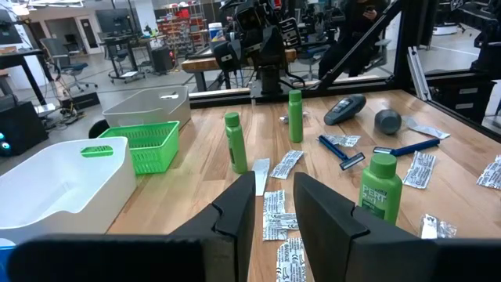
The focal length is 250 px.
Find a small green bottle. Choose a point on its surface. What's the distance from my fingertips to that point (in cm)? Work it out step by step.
Where the fingertips would meet: at (275, 187), depth ≈ 11.0 cm
Small green bottle: at (294, 93), depth ≈ 45.4 cm
Ahead = object depth - fingertip depth = 45.4 - 11.0 = 34.4 cm
Right of the fingertips ≈ 6.6 cm
Down from the fingertips ≈ -10.8 cm
Distance = √(ahead² + right² + down²) = √(34.4² + 6.6² + (-10.8)²) = 36.7 cm
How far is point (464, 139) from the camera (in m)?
0.43
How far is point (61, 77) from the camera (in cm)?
368.2
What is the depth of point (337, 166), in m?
0.41
